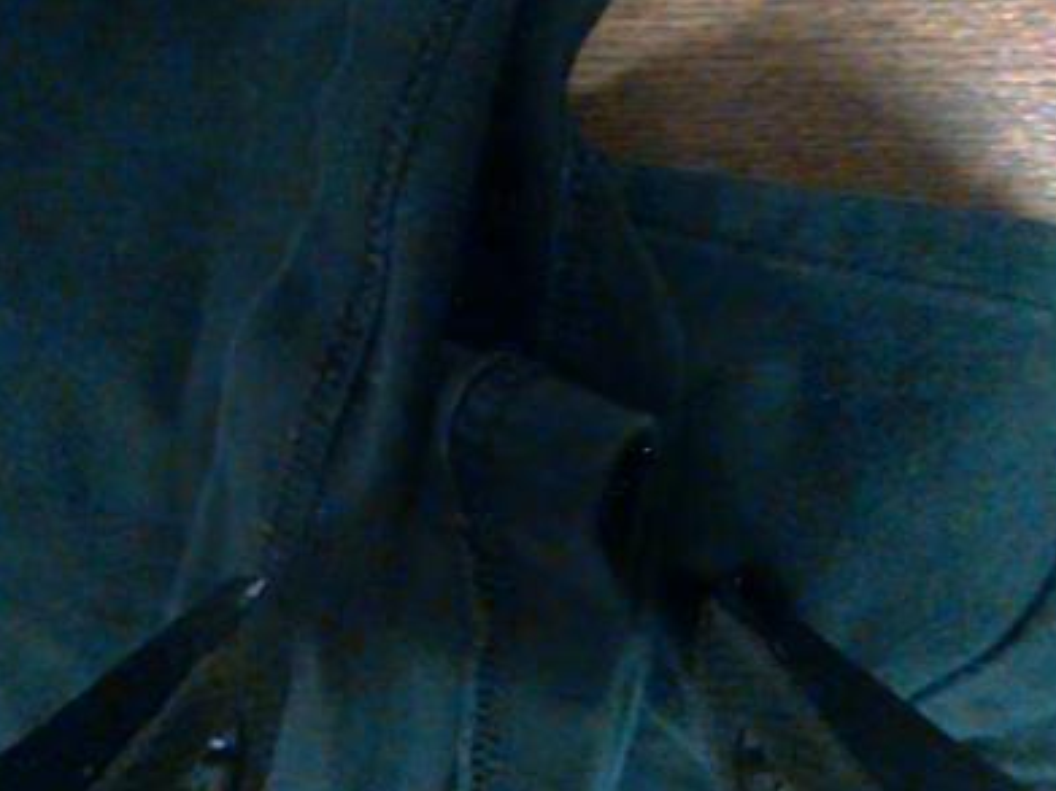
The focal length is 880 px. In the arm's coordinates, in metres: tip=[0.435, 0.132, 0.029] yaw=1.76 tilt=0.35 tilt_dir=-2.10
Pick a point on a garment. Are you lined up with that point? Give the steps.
Garment: at (166, 303)
Where the gripper would land: (484, 626)
Error right in the image ≈ -0.040 m
Error up in the image ≈ 0.033 m
Image right, in the arm's axes = (cos(yaw), sin(yaw)) = (cos(1.76), sin(1.76)) = (-0.188, 0.982)
Image up, in the arm's axes = (-sin(yaw), cos(yaw)) = (-0.982, -0.188)
Move = error right · image right + error up · image up = -0.040 · (-0.188, 0.982) + 0.033 · (-0.982, -0.188) = (-0.025, -0.045) m
Goal = tip + move = (0.435, 0.132) + (-0.025, -0.045) = (0.410, 0.087) m
Distance to move = √((-0.025)² + (-0.045)²) = 0.051 m
Lined up (within 0.02 m)? 0.051 ≥ 0.02, so no
